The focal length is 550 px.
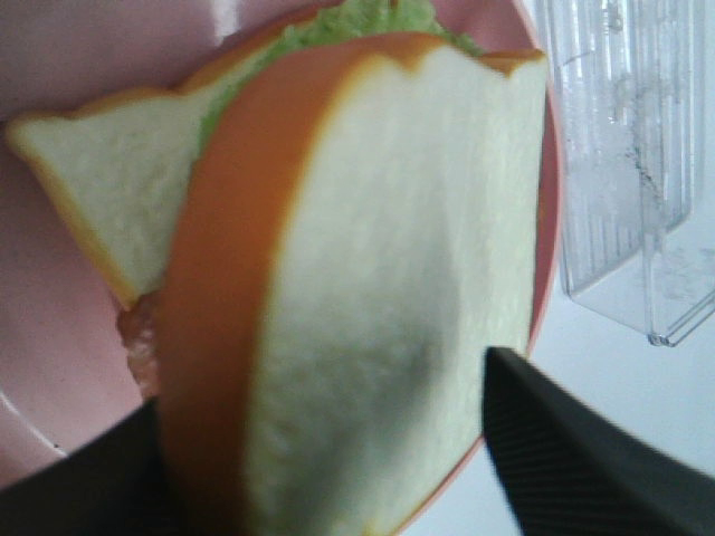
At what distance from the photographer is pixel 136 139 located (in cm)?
12.6

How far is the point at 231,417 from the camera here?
0.237 feet

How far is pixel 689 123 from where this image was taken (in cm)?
31.2

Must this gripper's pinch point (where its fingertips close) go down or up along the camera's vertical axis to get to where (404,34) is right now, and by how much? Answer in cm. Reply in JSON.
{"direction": "up", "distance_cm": 6.8}

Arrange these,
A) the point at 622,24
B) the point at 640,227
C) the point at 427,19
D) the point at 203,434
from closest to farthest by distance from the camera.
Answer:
1. the point at 203,434
2. the point at 427,19
3. the point at 640,227
4. the point at 622,24

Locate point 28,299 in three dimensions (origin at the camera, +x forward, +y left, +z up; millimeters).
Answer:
(136, 80, -14)

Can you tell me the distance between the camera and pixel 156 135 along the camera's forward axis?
0.128m

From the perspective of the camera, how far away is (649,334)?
23.8cm

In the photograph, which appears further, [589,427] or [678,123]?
[678,123]

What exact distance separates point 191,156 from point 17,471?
0.291 ft

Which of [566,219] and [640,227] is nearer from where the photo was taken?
[640,227]

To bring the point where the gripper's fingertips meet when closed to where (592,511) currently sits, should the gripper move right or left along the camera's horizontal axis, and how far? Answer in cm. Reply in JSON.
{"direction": "right", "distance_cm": 3.1}

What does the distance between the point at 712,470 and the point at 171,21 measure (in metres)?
0.502

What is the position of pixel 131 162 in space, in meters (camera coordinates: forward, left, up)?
(0.126, 0.051, 0.018)

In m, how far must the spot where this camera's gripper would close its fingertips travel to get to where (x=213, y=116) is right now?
0.072

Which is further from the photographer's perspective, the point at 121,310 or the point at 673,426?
the point at 673,426

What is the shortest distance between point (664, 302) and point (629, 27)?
131mm

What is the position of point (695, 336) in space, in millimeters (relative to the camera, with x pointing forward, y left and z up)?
(374, -228, -63)

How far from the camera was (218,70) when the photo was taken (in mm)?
137

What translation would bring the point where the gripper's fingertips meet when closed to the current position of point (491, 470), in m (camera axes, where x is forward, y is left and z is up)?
(0.148, -0.066, -0.078)

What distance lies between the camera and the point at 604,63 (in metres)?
0.258

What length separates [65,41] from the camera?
0.127 metres

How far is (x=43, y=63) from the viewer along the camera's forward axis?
0.412ft

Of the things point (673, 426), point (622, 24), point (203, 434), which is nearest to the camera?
point (203, 434)

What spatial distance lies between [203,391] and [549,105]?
16.4cm

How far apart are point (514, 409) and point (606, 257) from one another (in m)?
0.214
